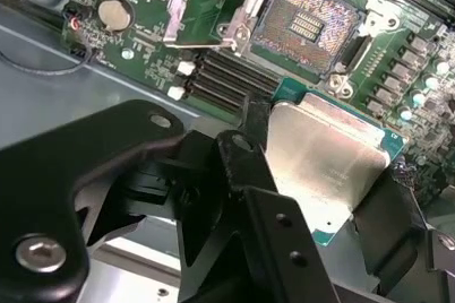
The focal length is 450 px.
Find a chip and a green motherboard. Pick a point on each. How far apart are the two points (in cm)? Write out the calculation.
Chip: at (306, 25), depth ≈ 28.9 cm
Green motherboard: at (409, 14), depth ≈ 28.4 cm
Offset across the image ≈ 6.6 cm
Depth offset = 28.9 - 28.4 = 0.5 cm
Distance = √(offset across the image² + depth offset²) = √(6.6² + 0.5²) = 6.6 cm
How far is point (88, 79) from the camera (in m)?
0.294
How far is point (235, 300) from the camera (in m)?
0.076
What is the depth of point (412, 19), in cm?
28.6
